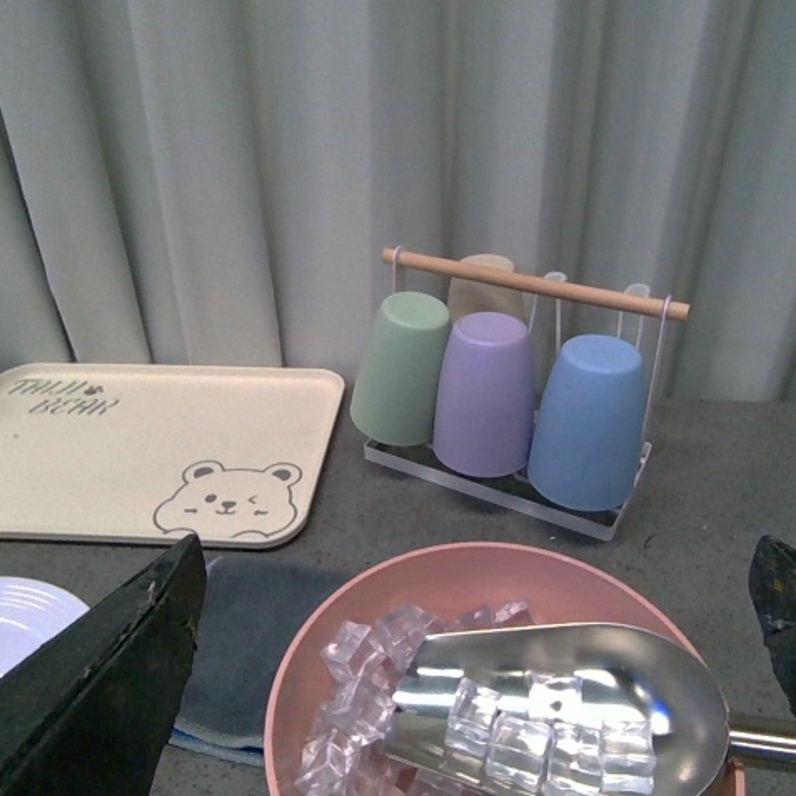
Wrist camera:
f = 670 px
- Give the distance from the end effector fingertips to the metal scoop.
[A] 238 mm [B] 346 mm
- A
